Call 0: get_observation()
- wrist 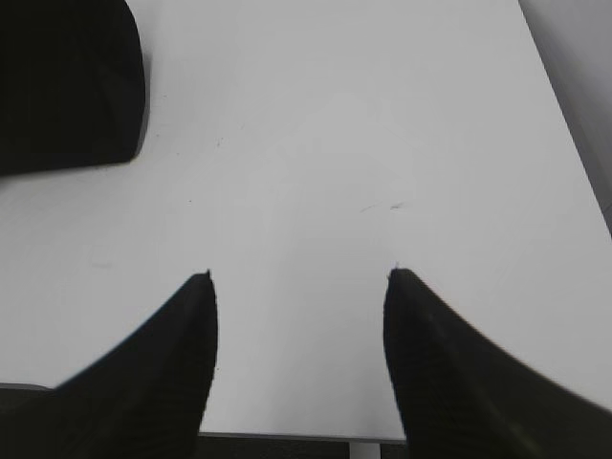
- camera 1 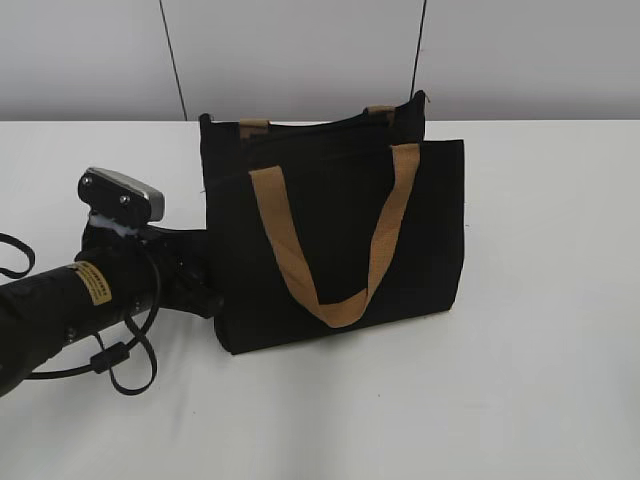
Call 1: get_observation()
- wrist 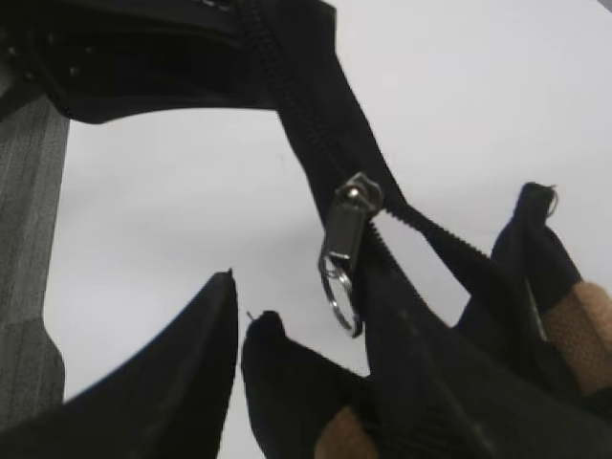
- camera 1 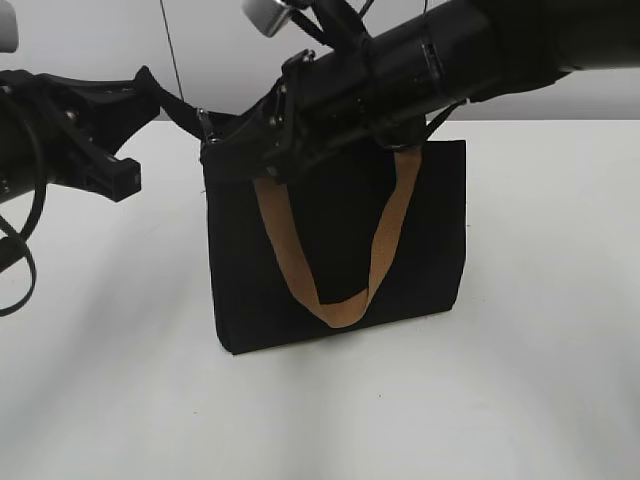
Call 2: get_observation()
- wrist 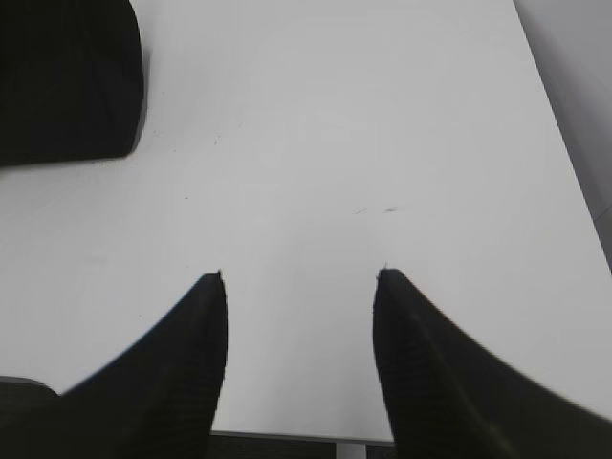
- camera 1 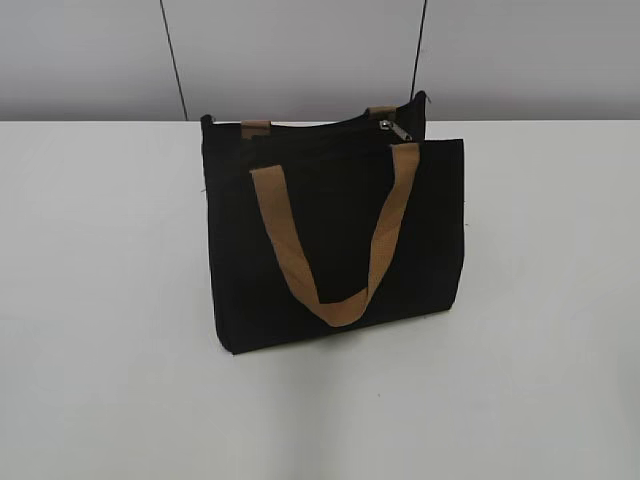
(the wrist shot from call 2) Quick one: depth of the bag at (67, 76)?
Roughly 33.8 cm

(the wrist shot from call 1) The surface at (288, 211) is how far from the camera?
Roughly 39.2 cm

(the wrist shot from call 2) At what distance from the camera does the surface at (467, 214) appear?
Roughly 40.4 cm

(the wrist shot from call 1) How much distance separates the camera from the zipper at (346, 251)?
Roughly 11.1 cm

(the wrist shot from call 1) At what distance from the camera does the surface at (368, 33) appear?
Roughly 51.0 cm

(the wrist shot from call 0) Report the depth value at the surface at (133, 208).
Roughly 39.4 cm

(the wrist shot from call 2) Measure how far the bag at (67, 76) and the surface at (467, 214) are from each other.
Roughly 33.0 cm

